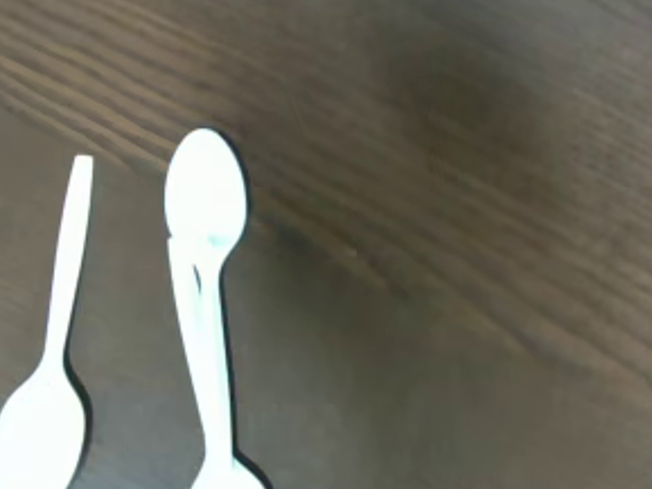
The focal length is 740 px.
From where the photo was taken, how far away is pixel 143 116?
36.2cm

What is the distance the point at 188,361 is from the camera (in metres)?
0.331

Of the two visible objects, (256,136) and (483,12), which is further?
(483,12)

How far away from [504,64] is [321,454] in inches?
8.65

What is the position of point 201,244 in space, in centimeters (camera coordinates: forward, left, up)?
(34.3, 5.9, -0.1)

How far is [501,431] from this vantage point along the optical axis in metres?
0.340

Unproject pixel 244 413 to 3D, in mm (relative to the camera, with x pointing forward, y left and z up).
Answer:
(328, 37, -77)

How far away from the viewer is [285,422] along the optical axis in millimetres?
329

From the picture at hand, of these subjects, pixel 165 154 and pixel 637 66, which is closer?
pixel 165 154

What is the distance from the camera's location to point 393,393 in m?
0.339

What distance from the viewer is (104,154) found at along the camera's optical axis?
1.162 ft

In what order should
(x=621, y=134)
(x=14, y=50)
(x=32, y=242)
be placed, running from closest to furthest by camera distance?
(x=32, y=242) < (x=14, y=50) < (x=621, y=134)

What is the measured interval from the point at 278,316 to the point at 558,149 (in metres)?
0.167

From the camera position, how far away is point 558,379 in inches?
13.76

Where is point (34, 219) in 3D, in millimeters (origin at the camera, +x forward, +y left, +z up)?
(341, 138, 11)

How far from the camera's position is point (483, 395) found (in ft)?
1.126

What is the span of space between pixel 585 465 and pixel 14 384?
0.870 ft

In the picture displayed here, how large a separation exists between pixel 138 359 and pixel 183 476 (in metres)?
0.057

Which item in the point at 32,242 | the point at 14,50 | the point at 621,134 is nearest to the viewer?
the point at 32,242

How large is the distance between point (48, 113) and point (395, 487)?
24.3cm

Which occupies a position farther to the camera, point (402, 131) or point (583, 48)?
point (583, 48)

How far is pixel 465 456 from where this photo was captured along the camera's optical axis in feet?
1.097

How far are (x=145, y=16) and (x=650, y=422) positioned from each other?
0.318m
